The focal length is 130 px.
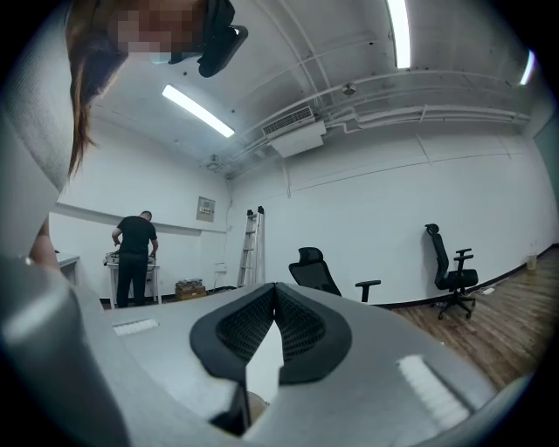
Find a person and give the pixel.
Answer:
(134, 254)

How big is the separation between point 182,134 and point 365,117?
3.197 metres

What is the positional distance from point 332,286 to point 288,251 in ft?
3.835

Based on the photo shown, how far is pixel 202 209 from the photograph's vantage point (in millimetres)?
2685

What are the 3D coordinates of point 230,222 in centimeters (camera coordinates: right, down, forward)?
(-116.4, 8.0, 318.0)

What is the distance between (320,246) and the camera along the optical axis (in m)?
2.004

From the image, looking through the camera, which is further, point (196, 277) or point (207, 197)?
point (207, 197)

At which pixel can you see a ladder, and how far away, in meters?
[251,245], 2.563 meters

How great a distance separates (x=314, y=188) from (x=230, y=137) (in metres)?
1.965

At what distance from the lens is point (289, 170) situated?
8.463 ft

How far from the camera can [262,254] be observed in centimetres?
249.9

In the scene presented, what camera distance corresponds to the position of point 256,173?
304.7 centimetres

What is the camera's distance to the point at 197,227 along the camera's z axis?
2.561 metres

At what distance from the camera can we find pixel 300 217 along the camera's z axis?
227.2 centimetres

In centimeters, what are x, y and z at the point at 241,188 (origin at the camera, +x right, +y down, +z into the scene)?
(-89.3, -77.7, 321.9)

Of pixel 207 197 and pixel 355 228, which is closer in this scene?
pixel 355 228

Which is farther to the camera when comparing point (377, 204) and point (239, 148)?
point (239, 148)

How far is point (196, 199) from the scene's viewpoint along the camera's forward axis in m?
2.597

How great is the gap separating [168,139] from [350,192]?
143.06 inches
